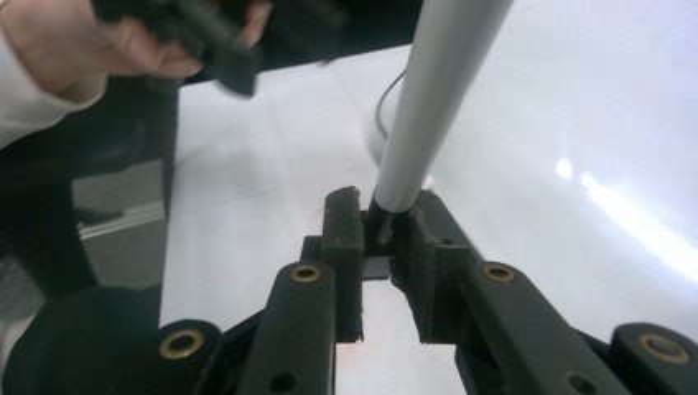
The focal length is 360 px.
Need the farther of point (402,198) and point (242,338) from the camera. point (402,198)
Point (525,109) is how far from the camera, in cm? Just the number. 22.0
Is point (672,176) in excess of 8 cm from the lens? Yes.
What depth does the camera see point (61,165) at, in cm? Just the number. 32.7
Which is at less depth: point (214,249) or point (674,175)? point (674,175)
